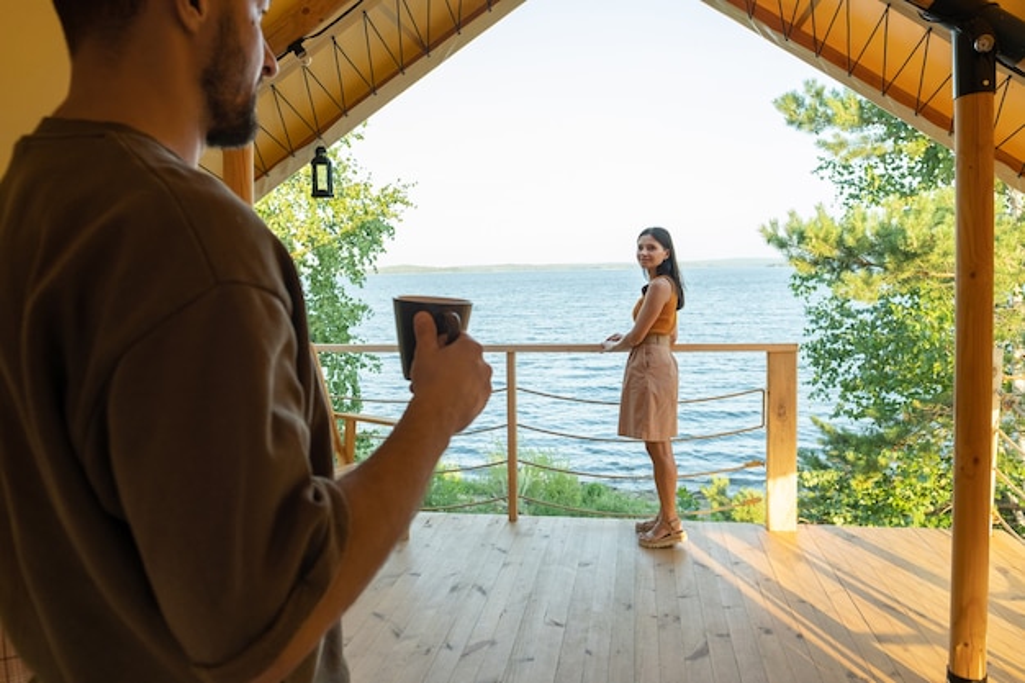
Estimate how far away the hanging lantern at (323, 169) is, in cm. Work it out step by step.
Endpoints: (321, 145), (322, 199)
True size ≈ 22.1 cm
Apparent size = √((322 - 321)² + (199 - 145)²) = 54 px
Focal length ≈ 830 px
Depth = focal length · true size / apparent size = 830 · 22.1 / 54 = 339.7 cm
